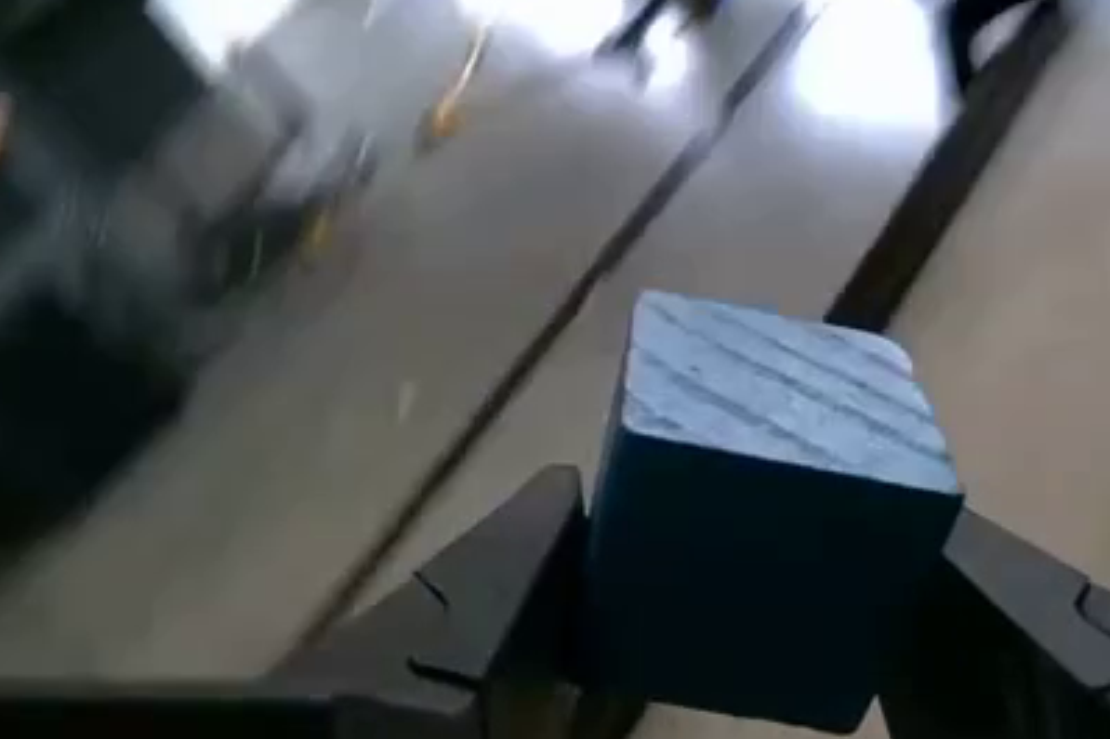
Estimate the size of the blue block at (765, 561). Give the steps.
True size ~ 4.2 cm
Endpoints: (734, 716), (813, 325)
Size in the image = sqrt((813 - 734)**2 + (716 - 325)**2) = 399 px
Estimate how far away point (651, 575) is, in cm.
8.2
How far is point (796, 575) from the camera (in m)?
0.081
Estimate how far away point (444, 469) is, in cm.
187.9
